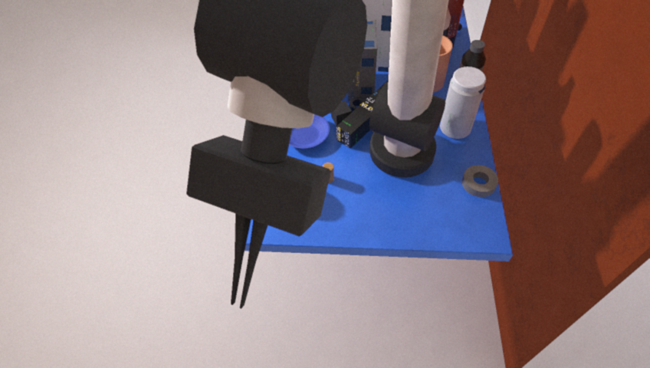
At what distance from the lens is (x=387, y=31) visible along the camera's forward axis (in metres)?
1.06

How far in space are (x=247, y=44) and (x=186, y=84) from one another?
2115 mm

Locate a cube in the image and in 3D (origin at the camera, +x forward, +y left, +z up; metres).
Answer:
[340, 113], at (1.027, -0.035, 0.159)

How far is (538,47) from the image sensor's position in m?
1.28

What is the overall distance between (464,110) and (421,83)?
8.11 inches

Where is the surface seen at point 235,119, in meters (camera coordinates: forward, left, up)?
(2.184, 0.426, 0.306)

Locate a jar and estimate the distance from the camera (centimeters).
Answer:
[462, 102], 92.4 centimeters

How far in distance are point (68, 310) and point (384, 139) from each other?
1.36 meters

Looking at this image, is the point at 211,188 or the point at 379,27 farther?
the point at 379,27

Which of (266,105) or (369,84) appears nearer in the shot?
(266,105)

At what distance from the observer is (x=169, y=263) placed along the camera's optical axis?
174.7 cm

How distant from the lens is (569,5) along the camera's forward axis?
1097 mm

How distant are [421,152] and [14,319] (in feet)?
5.19

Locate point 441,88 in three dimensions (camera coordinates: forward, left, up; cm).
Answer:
(111.4, -28.5, 23.2)

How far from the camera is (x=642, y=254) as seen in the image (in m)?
0.80

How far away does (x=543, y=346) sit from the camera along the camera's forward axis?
1.22m

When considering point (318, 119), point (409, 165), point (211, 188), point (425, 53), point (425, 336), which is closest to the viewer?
point (211, 188)

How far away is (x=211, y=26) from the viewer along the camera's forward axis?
1.252ft

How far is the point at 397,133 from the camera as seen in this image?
878 mm
